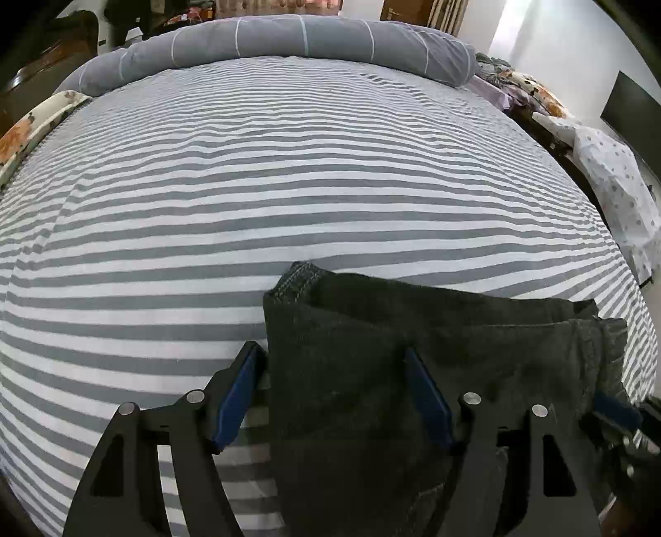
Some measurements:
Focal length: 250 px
Question: Give an estimate of the distance between the point at (395, 115) and the point at (229, 433). In m, please.
Answer: 0.386 meters

Question: Looking at this photo, what's the depth of the point at (395, 115)? In m, please.
Answer: 0.299 meters

Question: Based on this photo, what's the distance between the point at (401, 431) and the point at (184, 357)? In m, please.
Answer: 0.104 meters

Question: What's the depth of the point at (401, 431) in this frame? In m, please.
Answer: 0.091 meters

Question: whether the point at (412, 198) is farther from the viewer than the point at (229, 433)
(yes/no)
Answer: Yes

